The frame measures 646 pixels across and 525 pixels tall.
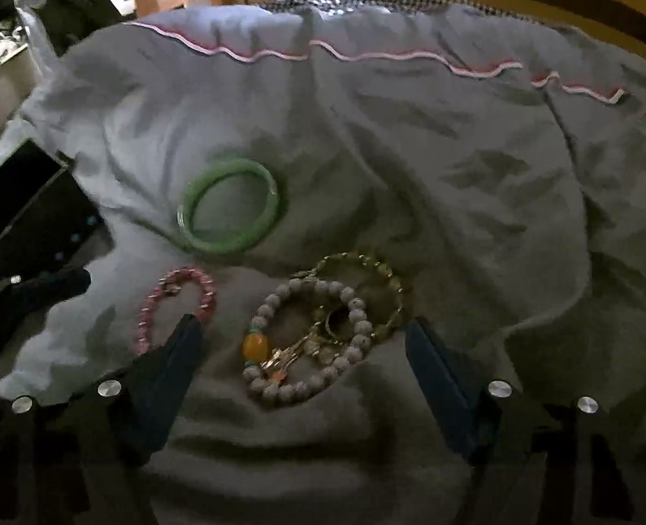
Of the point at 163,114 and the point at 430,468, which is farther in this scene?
the point at 163,114

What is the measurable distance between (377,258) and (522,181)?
0.099m

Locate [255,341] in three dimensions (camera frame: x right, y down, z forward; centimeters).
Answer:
(-3.3, 3.9, 16.0)

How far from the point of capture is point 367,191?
186 mm

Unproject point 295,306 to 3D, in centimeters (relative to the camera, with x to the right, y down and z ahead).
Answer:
(-1.5, 2.3, 17.7)

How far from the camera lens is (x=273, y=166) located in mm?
224

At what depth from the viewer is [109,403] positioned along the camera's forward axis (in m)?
0.064

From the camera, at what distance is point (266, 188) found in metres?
0.219

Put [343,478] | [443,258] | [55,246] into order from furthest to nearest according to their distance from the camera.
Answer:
[55,246] > [443,258] > [343,478]

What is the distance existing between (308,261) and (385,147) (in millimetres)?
84

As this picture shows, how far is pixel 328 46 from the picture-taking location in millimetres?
306

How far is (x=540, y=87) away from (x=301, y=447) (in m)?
0.342

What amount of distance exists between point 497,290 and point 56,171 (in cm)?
31.5

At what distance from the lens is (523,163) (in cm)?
17.3

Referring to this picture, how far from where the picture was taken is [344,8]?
0.590m

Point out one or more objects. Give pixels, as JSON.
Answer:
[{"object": "tangled white bead bracelet", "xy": [306, 343]}]

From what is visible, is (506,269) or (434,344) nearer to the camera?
(434,344)

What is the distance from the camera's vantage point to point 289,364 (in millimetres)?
157
